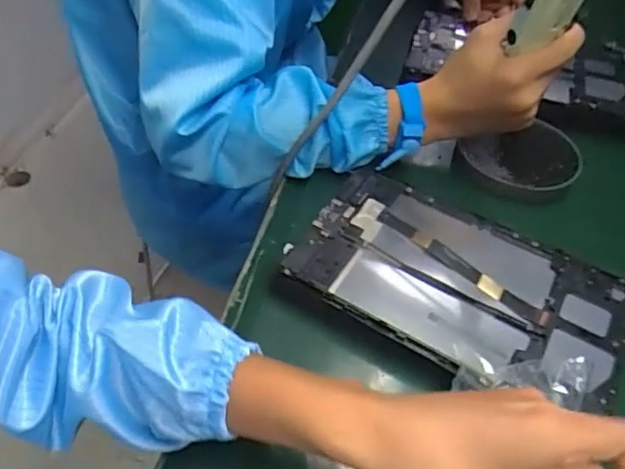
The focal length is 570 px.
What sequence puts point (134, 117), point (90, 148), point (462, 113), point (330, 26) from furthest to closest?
1. point (90, 148)
2. point (330, 26)
3. point (134, 117)
4. point (462, 113)

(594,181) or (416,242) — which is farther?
(594,181)

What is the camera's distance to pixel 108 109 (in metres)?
0.73

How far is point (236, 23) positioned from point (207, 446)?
0.34 meters

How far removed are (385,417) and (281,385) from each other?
56mm

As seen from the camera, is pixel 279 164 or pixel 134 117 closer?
pixel 279 164

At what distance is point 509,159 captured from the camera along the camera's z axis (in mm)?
585

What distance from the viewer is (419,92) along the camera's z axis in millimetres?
535

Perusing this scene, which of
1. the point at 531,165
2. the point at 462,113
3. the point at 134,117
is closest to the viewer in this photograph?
the point at 462,113

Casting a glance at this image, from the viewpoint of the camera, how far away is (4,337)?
0.31 meters

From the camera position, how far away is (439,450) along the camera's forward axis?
0.879 feet

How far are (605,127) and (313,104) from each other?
0.980ft

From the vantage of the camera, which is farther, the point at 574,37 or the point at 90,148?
the point at 90,148

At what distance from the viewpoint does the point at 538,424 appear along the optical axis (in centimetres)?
26.4

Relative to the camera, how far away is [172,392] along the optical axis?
0.30 m

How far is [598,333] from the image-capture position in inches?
16.96

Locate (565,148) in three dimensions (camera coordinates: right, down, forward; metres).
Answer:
(0.239, -0.082, 0.569)

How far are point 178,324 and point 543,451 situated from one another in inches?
7.76

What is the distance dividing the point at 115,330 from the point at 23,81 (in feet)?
4.93

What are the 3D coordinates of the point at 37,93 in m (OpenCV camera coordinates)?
(-0.782, -0.401, 1.571)

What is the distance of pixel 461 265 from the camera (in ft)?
1.51

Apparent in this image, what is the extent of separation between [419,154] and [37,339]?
398 mm

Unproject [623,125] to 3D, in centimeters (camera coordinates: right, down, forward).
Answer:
(30.6, -10.8, 59.5)
